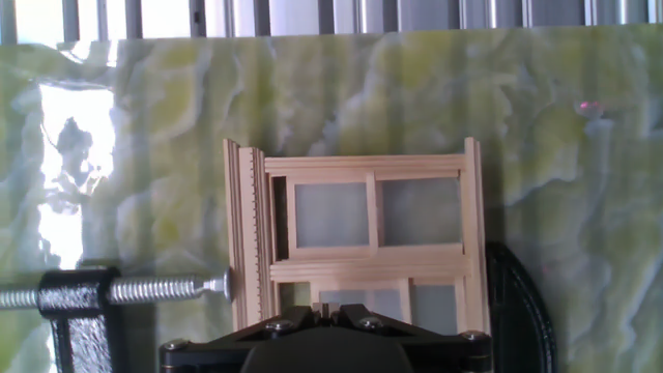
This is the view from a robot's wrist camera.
Question: Let me check the distance from the surface at x=315, y=206 to the surface at x=293, y=49.
A: 2.2 inches
B: 3.7 inches
Answer: B

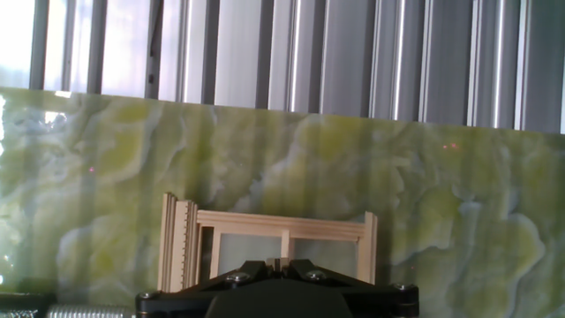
Question: Let me check the distance from the surface at x=145, y=30 to the surface at x=458, y=185.
A: 3.6 inches
B: 10.2 inches
C: 2.2 inches
D: 6.1 inches
Answer: B

